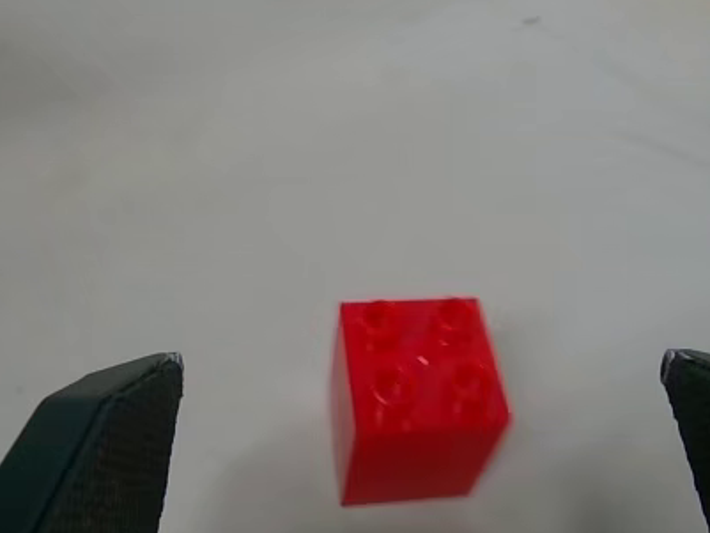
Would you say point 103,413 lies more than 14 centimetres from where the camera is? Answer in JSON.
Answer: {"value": false}
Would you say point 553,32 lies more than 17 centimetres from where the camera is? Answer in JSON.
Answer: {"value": true}
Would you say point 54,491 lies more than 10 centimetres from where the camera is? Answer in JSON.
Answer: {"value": false}
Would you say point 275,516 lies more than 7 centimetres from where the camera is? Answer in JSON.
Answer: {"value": true}
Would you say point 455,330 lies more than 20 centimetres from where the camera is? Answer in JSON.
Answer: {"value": false}
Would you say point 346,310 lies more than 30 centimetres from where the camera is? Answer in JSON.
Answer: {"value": false}
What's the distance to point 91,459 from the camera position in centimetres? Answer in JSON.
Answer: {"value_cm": 6.8}
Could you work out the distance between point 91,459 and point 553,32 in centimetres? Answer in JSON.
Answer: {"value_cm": 25.5}
